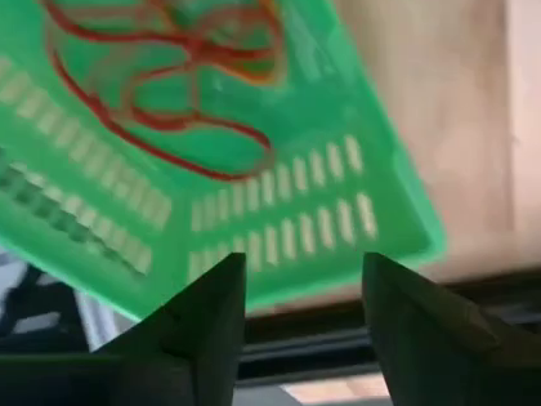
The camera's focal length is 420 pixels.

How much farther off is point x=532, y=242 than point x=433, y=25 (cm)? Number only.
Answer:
7
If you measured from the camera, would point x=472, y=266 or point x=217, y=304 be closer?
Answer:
point x=217, y=304
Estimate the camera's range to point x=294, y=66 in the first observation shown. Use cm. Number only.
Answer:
13
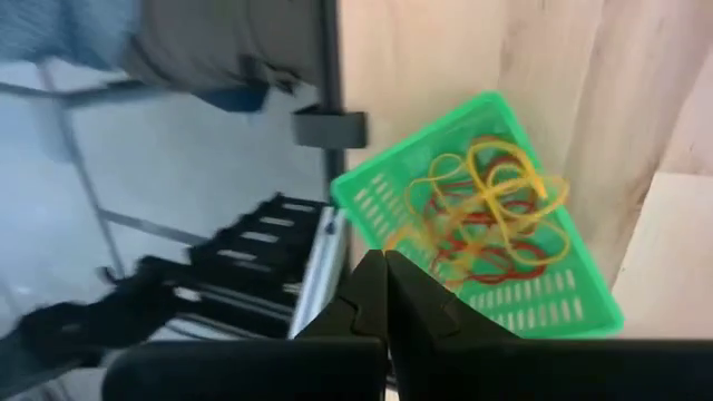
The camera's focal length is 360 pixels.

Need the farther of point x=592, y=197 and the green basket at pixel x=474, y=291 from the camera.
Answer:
green basket at pixel x=474, y=291
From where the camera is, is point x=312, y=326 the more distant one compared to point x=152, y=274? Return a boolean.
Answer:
False
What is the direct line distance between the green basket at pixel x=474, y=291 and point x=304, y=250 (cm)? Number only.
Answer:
19
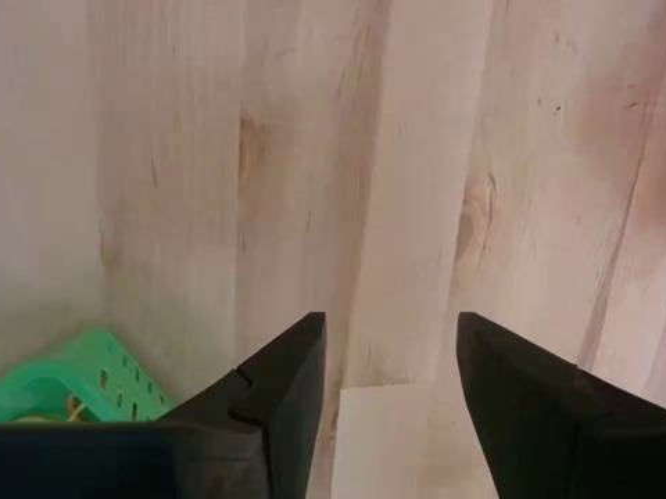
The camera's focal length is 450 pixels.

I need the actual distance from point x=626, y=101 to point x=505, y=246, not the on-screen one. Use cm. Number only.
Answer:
9
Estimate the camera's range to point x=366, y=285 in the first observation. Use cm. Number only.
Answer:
10
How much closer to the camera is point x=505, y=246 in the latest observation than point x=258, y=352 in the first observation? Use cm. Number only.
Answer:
7
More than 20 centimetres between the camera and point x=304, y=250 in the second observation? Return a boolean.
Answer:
True
